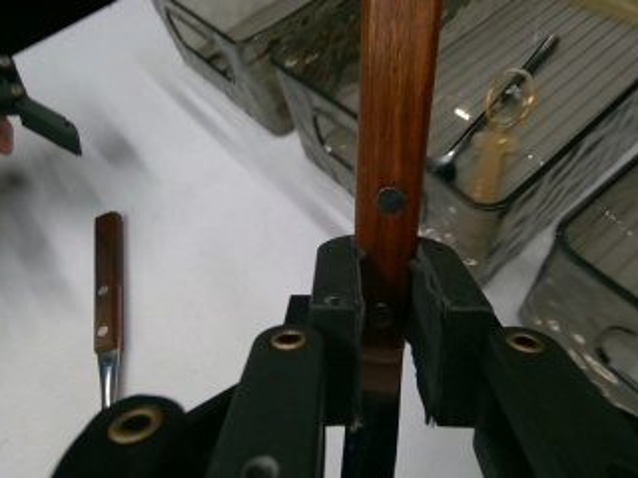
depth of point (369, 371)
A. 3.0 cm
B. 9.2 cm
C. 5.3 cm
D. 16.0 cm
B.
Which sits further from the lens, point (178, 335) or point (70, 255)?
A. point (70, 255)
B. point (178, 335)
A.
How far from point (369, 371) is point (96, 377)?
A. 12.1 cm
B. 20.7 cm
B.
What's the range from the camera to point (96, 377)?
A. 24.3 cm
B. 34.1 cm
A.
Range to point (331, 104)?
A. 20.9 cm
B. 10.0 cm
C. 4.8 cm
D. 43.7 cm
A.
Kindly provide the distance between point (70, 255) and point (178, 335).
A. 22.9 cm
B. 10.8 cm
B.
